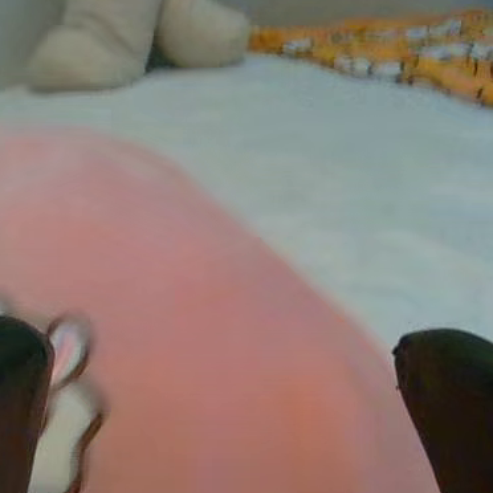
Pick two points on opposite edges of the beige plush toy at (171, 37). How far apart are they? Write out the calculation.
Actual span ≈ 40.8 cm
Edges: (47, 37), (248, 37)
Span in the image = 248 - 47 = 201 px
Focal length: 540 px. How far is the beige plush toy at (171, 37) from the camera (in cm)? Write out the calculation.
Distance from the camera = focal length · actual span / span in the image = 540 · 40.8 / 201 = 109.6 cm
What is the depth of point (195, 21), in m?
1.08
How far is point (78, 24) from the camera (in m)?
1.03
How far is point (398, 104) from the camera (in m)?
0.86
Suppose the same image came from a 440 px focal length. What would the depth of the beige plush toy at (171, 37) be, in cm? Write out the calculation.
Distance from the camera = focal length · actual span / span in the image = 440 · 40.8 / 201 = 89.3 cm
